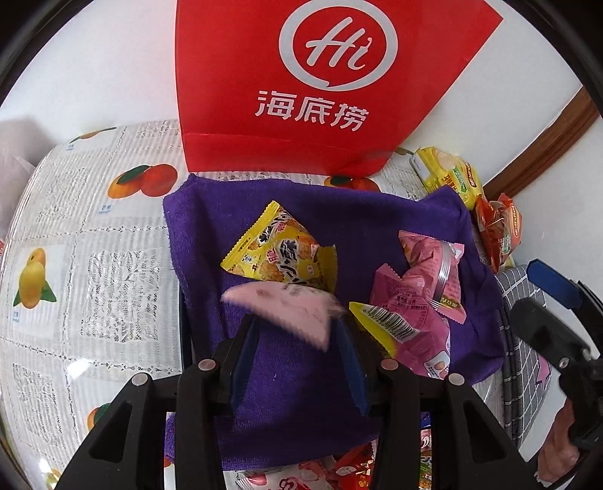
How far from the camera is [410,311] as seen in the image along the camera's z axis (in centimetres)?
14.0

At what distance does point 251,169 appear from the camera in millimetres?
227

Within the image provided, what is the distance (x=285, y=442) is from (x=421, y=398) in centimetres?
10.5

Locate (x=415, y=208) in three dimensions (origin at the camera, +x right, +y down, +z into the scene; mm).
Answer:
(132, -60, 231)

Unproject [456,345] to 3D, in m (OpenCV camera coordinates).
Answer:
(0.183, 0.096, 0.208)

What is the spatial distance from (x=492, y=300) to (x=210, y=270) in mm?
307

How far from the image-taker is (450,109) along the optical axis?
0.847ft

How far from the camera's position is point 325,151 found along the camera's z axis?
212 millimetres

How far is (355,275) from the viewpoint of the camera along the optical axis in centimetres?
20.6

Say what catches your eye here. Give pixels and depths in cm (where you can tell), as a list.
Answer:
- purple towel (377, 219): 22.7 cm
- pale pink packet (286, 305): 11.0 cm
- yellow triangular packet (279, 249): 15.1 cm
- fruit-print cloth (87, 264)

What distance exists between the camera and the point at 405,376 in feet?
0.221

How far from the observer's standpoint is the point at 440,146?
1.125ft

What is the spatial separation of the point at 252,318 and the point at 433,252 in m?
0.170

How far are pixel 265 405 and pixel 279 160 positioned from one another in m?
0.219

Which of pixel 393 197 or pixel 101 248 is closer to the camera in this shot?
pixel 101 248

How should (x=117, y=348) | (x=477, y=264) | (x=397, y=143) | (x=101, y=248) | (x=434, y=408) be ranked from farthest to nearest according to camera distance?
(x=477, y=264)
(x=397, y=143)
(x=101, y=248)
(x=117, y=348)
(x=434, y=408)

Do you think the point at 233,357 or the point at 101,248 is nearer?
the point at 233,357

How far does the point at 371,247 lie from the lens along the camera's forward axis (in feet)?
0.730
